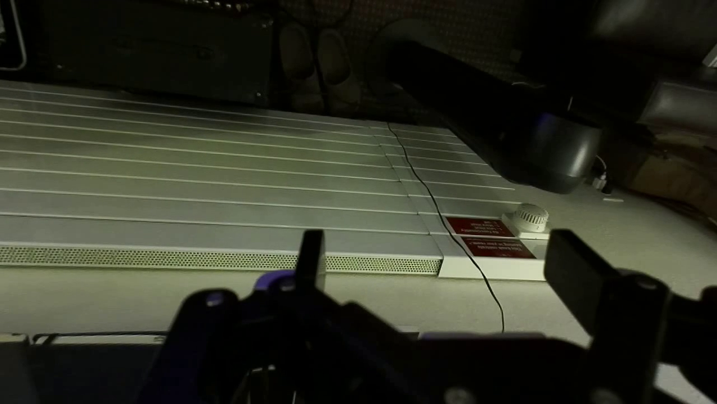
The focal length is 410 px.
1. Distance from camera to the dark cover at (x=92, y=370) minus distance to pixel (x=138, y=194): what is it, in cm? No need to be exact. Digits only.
-30
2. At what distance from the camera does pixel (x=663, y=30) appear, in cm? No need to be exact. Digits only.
114
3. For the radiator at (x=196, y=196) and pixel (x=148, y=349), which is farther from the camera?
radiator at (x=196, y=196)
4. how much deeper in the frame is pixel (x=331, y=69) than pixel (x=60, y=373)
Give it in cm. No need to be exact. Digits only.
94
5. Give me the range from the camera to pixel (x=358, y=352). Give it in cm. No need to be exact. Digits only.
8
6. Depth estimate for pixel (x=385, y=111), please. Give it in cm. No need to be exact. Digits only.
150
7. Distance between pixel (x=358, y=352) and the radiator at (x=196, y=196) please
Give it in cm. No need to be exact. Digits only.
75
